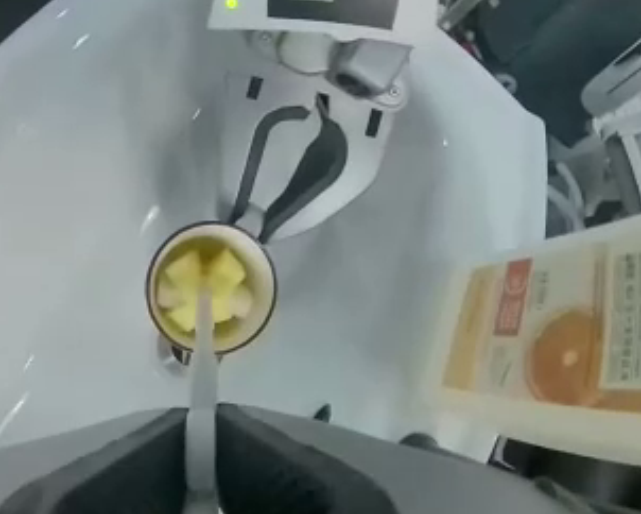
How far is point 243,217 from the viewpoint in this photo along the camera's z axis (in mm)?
195

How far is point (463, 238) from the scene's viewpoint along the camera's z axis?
241mm

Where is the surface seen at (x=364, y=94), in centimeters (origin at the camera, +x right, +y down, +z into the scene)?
(2.1, -6.7, 13.1)

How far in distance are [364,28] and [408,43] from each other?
0.018m

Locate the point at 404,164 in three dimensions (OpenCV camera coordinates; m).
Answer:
(0.063, -0.066, 0.239)

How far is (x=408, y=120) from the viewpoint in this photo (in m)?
0.242

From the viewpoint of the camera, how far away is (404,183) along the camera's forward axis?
0.238 meters

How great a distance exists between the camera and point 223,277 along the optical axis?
0.593 feet

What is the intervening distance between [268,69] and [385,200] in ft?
0.414

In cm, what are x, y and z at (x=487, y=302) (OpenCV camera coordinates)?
(8.9, 2.4, 17.4)

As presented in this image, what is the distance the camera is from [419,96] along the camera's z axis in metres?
0.246

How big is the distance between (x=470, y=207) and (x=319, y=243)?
122 millimetres

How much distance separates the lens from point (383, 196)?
233 mm

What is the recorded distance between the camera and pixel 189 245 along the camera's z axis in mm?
172

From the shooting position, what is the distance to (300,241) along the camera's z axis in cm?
21.6

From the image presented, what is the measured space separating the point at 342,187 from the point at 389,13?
0.086 meters
